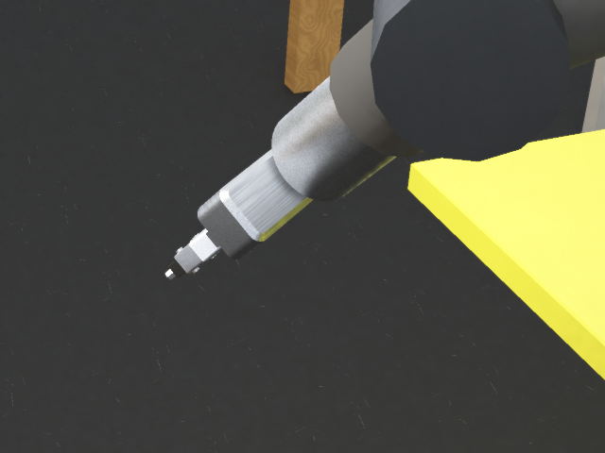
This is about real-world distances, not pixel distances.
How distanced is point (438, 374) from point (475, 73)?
1.43m

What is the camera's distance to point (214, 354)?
6.687 feet

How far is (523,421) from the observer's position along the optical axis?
1957mm

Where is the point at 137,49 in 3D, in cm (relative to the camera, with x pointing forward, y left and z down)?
(289.9, 33.3, -35.7)

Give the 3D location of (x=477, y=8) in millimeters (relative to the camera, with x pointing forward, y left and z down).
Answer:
(620, -76, -94)

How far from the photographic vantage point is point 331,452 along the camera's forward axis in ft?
6.14

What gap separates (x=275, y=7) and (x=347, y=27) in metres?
0.18

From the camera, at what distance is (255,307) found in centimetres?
214.6

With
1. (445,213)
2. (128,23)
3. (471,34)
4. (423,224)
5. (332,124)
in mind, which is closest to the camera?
(471,34)

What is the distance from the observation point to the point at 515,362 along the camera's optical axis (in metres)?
2.07

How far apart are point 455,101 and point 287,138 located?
140 mm

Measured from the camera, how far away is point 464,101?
644 millimetres

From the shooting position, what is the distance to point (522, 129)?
2.129ft

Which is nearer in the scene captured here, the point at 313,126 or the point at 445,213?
the point at 313,126

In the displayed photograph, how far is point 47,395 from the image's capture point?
193.2 centimetres

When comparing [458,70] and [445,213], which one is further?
[445,213]

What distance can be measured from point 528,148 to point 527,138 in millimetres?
700

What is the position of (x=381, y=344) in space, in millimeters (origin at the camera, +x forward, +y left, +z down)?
(2086, -115, 172)

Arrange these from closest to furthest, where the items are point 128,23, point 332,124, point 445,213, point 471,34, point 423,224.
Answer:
1. point 471,34
2. point 332,124
3. point 445,213
4. point 423,224
5. point 128,23

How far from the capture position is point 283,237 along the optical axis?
2.32 metres

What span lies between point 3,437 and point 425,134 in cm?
131.7

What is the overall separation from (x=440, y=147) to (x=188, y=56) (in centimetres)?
227.2
